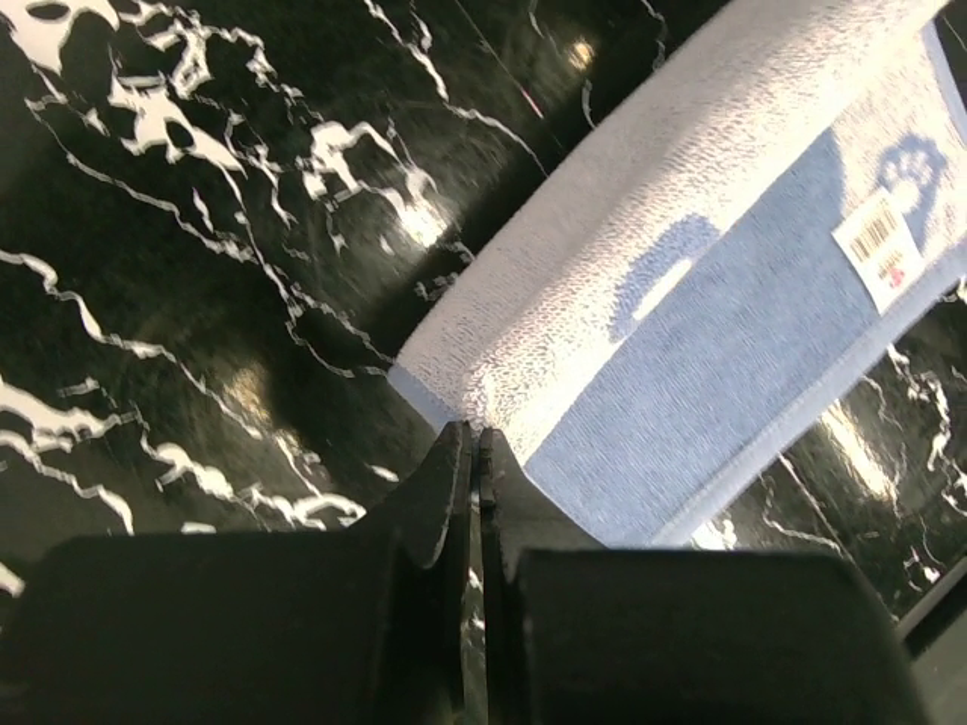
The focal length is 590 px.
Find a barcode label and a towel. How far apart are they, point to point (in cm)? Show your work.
Barcode label: pixel (874, 237), depth ≈ 25.6 cm
Towel: pixel (700, 283), depth ≈ 23.9 cm
Difference in the image plane ≈ 8.7 cm
Depth difference = 25.6 − 23.9 = 1.7 cm
Total distance = √(difference in the image plane² + depth difference²) = √(8.7² + 1.7²) = 8.9 cm
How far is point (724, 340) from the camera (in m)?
0.25
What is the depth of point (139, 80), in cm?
17.3
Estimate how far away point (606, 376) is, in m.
0.24
